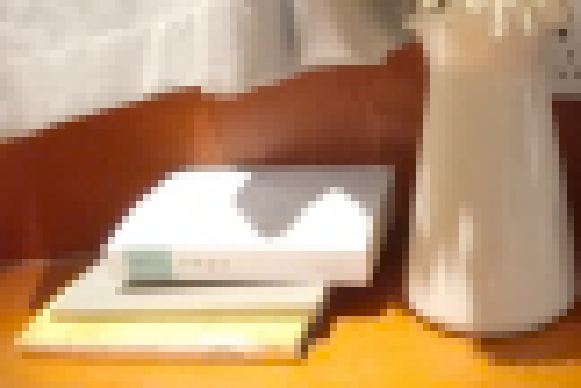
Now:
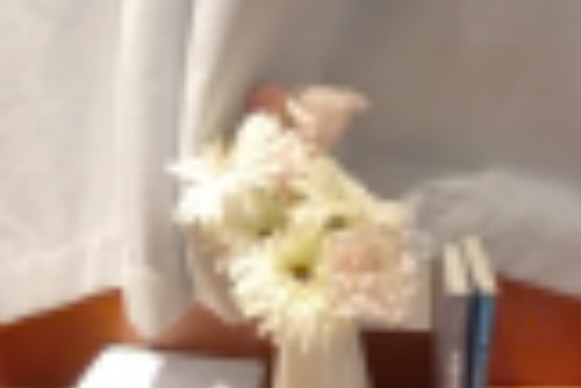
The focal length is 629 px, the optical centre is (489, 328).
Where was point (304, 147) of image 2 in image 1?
out of view
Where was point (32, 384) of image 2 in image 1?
[79, 247]
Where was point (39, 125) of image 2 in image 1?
out of view
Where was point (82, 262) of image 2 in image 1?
[142, 51]
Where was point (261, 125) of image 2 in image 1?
out of view
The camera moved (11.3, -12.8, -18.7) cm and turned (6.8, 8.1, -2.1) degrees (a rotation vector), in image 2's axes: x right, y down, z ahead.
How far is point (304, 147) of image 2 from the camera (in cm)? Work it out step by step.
In image 1: out of view, so can't triangulate
Depth ≈ 51.6 cm
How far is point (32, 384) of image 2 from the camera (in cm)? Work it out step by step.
In image 1: (79, 247)
Lens distortion: too large to triangulate
Depth ≈ 73.4 cm
